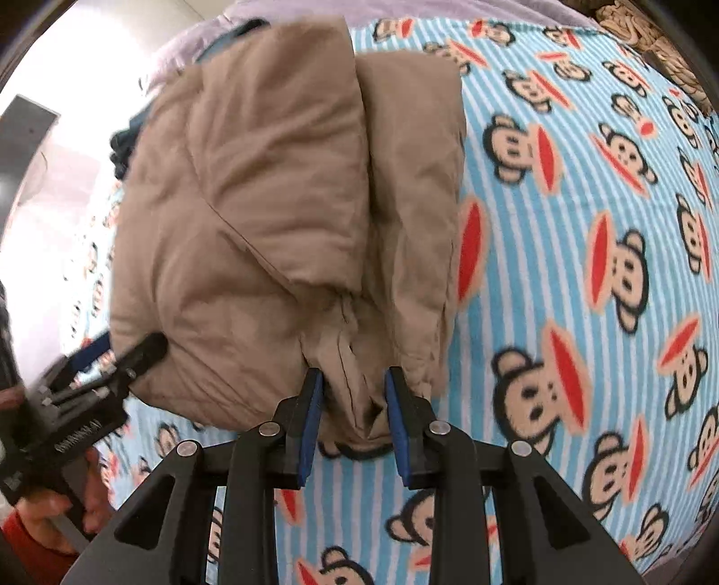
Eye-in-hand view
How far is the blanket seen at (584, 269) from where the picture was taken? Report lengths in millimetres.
140mm.

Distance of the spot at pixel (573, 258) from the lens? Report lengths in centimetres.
14.4cm.

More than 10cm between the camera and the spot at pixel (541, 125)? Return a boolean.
True

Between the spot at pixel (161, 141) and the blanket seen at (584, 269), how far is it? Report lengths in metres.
0.295m.

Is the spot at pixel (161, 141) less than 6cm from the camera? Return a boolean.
False

